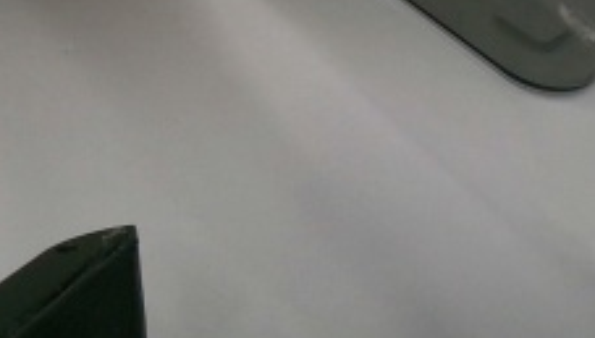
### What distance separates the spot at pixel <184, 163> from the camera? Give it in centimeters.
15.8 cm

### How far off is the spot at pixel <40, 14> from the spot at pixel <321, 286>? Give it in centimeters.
13.2 cm

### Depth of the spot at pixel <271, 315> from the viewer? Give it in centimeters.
13.1 cm

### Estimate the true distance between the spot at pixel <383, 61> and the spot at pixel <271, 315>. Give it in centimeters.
9.2 cm

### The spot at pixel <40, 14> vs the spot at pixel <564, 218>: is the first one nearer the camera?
no

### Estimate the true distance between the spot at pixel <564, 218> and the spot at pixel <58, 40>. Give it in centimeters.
16.1 cm

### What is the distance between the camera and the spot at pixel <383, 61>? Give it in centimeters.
18.3 cm

